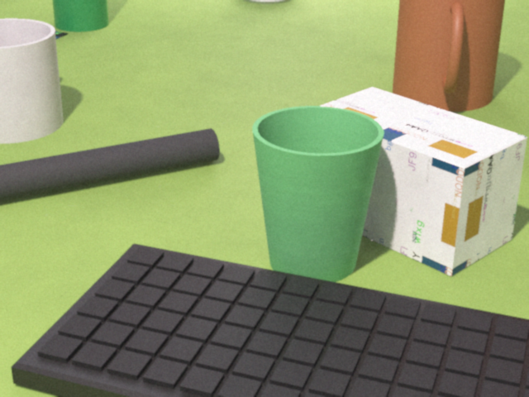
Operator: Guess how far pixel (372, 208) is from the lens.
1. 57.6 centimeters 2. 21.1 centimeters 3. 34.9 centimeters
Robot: 1.
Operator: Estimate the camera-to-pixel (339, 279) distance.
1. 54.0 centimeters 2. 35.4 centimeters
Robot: 1.
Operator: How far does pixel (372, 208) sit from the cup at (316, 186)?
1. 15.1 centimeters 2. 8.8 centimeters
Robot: 2.
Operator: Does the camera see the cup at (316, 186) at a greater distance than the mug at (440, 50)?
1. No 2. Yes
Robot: 1.
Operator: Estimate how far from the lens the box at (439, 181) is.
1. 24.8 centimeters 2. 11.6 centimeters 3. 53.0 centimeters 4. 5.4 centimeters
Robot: 3.
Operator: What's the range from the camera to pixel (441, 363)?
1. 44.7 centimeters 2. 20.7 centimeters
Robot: 1.
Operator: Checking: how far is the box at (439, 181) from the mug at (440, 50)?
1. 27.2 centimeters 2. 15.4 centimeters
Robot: 1.
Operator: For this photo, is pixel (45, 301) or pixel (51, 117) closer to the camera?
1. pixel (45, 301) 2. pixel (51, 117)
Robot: 1.
